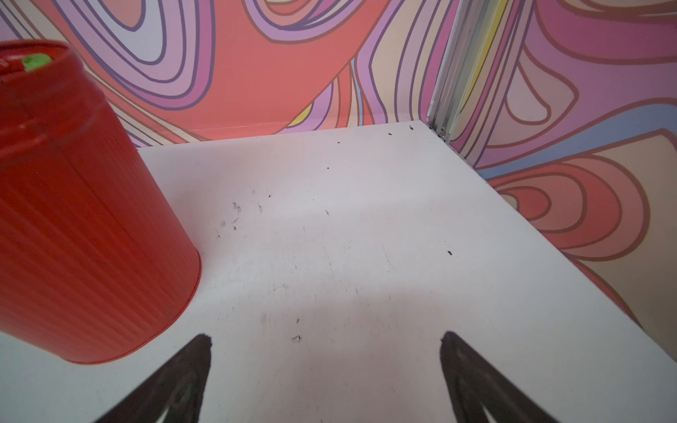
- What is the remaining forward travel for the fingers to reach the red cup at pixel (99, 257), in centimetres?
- 3.6 centimetres
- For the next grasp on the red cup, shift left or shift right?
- left
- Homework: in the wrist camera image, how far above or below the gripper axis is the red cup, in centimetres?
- 1.3 centimetres up
